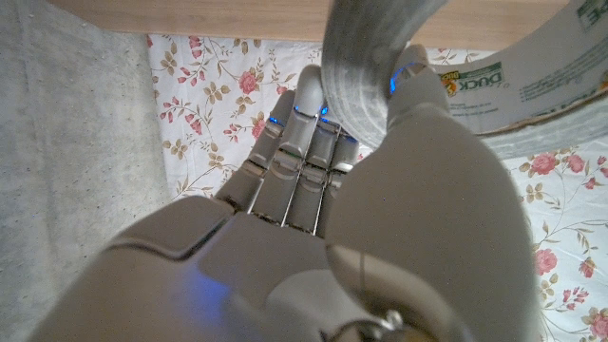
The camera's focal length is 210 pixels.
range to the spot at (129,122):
55.3 cm.
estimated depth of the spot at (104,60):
49.5 cm.
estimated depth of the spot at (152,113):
54.2 cm.
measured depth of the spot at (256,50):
48.3 cm.
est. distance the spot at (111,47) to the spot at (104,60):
3.4 cm.
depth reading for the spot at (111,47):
50.5 cm.
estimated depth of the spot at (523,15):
32.8 cm.
